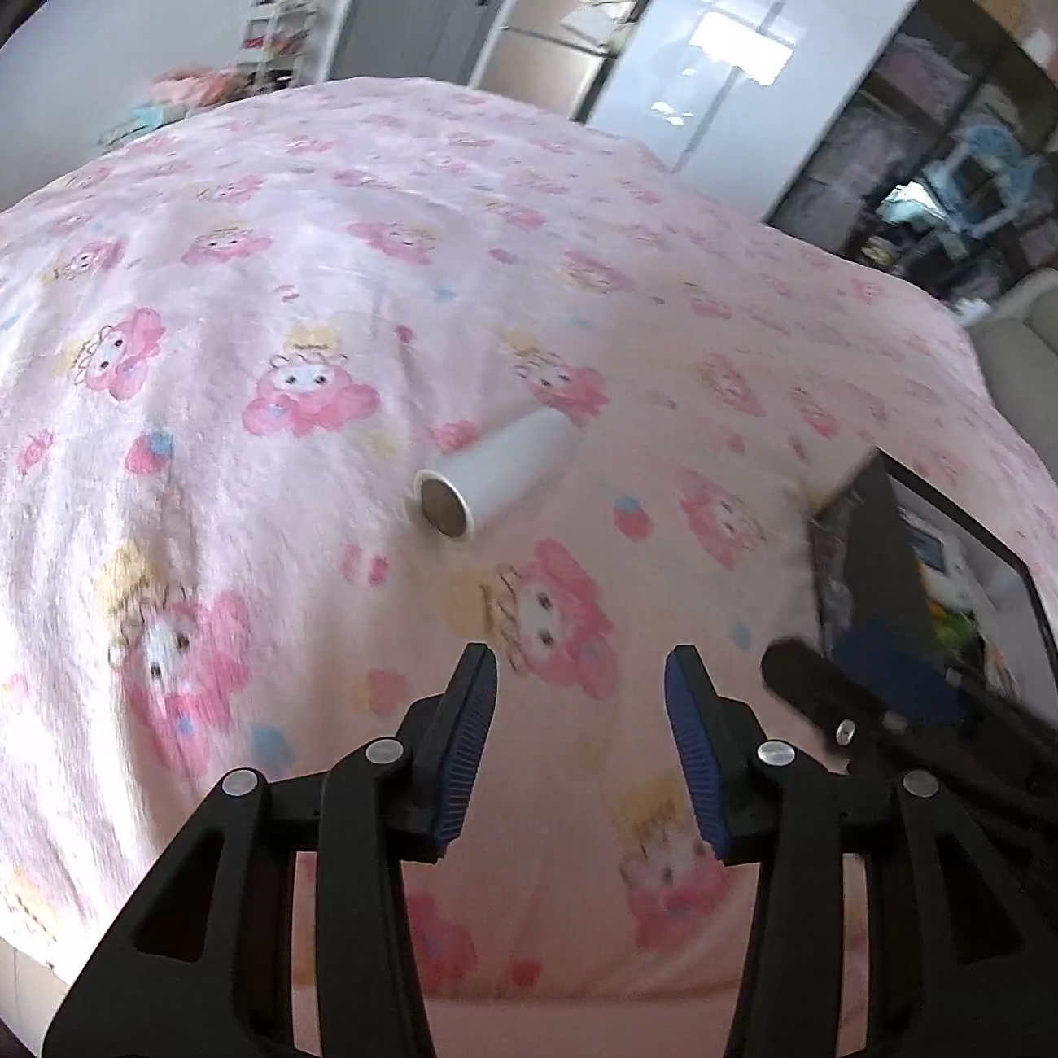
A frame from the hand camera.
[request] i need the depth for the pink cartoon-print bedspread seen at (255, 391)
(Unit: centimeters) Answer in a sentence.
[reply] The pink cartoon-print bedspread seen at (255, 391) has a depth from the camera of 24.6 centimeters.
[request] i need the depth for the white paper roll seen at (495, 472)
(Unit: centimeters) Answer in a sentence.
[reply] The white paper roll seen at (495, 472) has a depth from the camera of 26.4 centimeters.
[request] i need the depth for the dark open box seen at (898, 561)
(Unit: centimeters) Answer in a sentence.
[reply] The dark open box seen at (898, 561) has a depth from the camera of 31.1 centimeters.
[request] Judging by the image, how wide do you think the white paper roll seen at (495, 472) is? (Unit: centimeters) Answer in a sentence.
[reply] To fit around the white paper roll seen at (495, 472), the fingers should spread 4.2 centimeters.
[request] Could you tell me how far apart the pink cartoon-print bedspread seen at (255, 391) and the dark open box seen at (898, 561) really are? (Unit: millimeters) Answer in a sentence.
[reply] Measured point to point, the pink cartoon-print bedspread seen at (255, 391) and the dark open box seen at (898, 561) are 444 millimeters apart.
